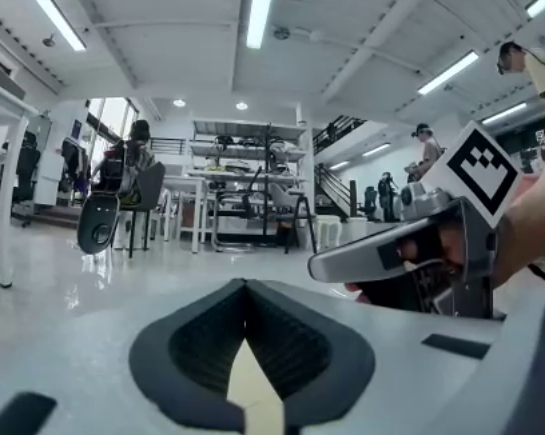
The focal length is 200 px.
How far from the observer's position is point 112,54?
182.3cm

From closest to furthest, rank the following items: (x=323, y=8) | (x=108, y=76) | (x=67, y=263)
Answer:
(x=67, y=263)
(x=323, y=8)
(x=108, y=76)

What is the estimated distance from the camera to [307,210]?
7.439 feet

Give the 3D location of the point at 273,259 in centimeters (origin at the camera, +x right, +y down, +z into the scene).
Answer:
(1.0, 40.1, 194.8)

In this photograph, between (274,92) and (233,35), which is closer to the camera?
(233,35)

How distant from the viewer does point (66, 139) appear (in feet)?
9.34

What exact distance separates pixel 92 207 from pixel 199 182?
3.236ft

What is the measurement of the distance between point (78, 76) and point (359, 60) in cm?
517.1

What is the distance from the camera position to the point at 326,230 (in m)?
2.65

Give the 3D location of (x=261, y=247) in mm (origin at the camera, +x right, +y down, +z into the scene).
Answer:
(-143, 393, 2657)

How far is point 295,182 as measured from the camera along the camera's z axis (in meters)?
3.16

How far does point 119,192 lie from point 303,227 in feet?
7.13

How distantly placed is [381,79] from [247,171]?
3035 mm

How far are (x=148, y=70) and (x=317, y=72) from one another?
9.960 feet

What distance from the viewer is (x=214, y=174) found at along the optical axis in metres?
2.74

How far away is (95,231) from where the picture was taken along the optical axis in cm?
114.4

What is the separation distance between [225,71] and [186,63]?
689mm

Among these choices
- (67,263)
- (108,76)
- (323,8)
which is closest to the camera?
(67,263)

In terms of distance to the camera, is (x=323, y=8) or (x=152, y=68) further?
(x=152, y=68)

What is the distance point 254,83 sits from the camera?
326.1 centimetres

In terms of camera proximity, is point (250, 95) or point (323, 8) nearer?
point (323, 8)

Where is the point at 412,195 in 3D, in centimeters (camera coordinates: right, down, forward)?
(13.2, -1.6, 17.6)

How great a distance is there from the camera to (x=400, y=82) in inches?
119.78
